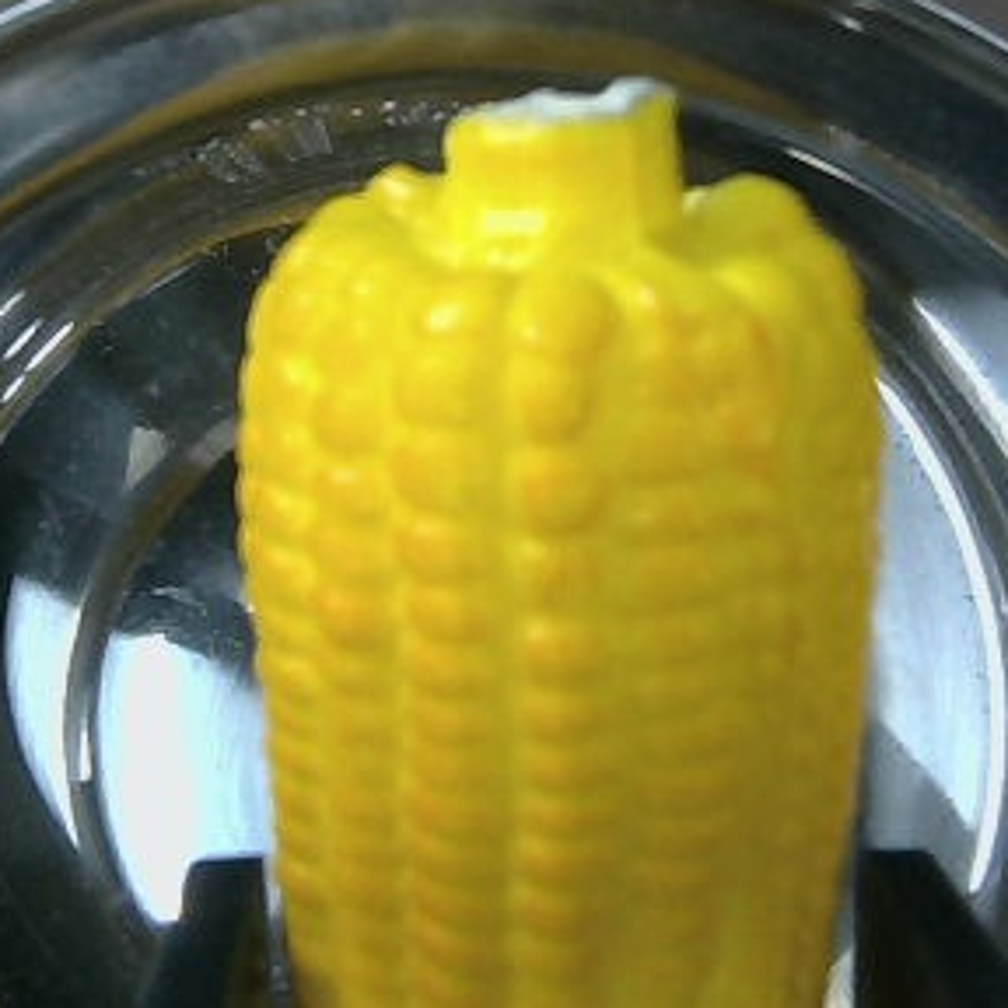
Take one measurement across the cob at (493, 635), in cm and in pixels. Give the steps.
Actual size ≈ 5.5 cm
Edge pixels: (260, 635), (866, 635)
Apparent size = 866 − 260 = 606 px
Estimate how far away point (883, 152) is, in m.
0.203
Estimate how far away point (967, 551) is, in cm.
25.5
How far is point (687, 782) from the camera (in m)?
0.141
